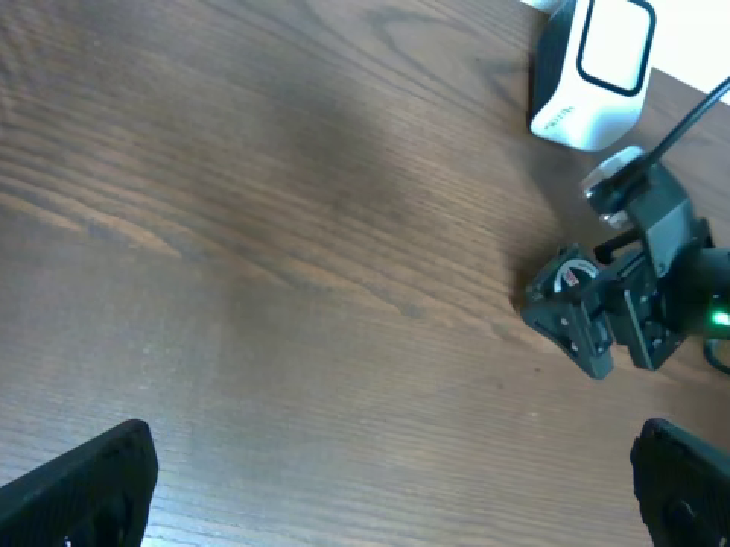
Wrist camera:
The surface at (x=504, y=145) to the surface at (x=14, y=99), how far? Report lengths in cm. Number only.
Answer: 37.4
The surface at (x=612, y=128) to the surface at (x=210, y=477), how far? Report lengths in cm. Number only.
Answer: 43.2
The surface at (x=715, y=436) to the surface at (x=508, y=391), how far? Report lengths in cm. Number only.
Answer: 22.9
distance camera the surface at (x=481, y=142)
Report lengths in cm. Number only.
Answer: 43.9
